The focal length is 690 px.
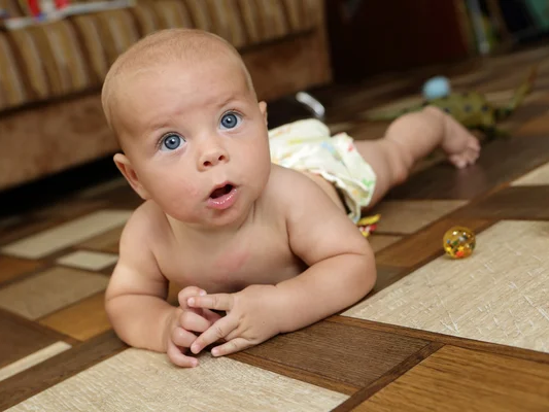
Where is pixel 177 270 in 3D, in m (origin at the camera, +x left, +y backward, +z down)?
(0.10, -0.74, 0.07)

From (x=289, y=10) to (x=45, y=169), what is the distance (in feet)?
3.15

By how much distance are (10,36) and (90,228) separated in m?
0.63

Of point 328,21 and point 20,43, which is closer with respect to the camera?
point 20,43

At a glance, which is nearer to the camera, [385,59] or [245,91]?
[245,91]

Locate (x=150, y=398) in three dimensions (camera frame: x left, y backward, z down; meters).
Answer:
(0.11, -0.59, 0.16)

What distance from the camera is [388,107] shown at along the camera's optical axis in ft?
7.00

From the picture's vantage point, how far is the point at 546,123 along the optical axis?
1.33m

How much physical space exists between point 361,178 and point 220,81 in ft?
1.21

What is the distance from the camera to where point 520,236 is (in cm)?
76

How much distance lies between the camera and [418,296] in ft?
2.18

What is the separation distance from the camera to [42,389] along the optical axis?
668 millimetres

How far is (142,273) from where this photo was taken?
765mm

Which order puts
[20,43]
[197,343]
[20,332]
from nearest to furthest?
[197,343], [20,332], [20,43]

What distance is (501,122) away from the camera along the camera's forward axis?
4.82 feet

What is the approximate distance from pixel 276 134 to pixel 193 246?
0.33 m

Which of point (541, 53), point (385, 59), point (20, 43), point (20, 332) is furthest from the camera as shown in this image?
point (385, 59)

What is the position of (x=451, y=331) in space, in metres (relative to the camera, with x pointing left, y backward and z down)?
(-0.15, -0.57, 0.10)

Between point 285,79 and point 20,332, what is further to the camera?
point 285,79

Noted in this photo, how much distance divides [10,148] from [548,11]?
267cm

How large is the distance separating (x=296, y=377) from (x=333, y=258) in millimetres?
159

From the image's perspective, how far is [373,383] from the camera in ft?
1.70

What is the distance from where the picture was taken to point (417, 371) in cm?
52
